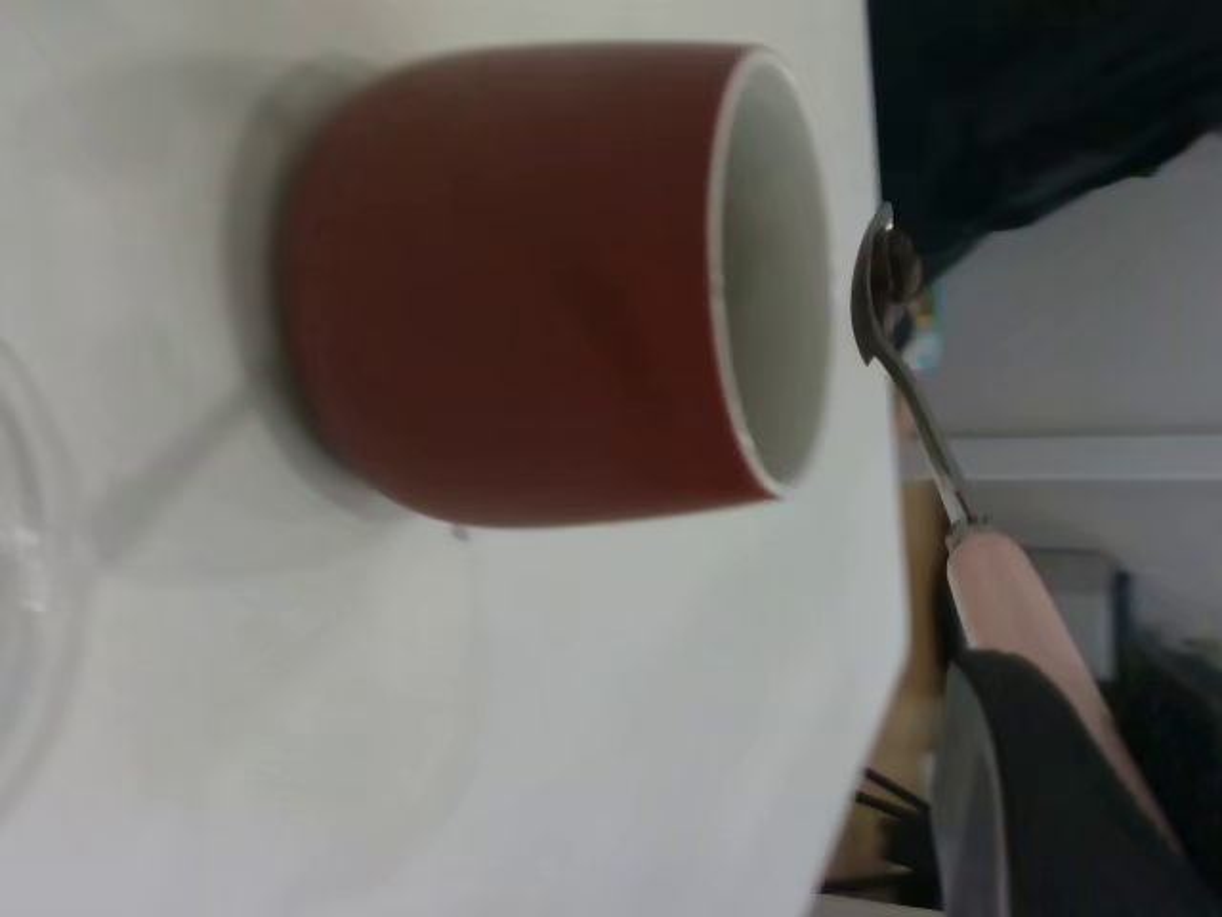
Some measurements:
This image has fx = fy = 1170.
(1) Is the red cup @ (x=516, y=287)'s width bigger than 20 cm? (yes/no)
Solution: No
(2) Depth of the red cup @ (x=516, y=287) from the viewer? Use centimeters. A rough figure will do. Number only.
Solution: 19
